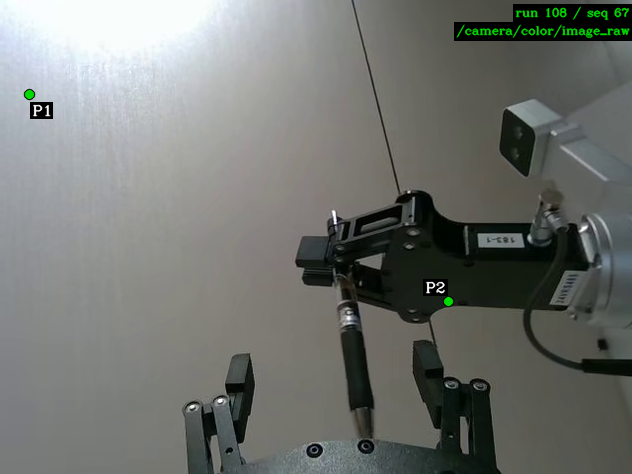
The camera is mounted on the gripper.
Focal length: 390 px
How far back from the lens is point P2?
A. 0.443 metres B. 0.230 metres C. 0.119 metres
B. 0.230 metres
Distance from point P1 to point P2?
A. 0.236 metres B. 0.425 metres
B. 0.425 metres
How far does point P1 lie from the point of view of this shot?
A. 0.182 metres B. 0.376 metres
B. 0.376 metres
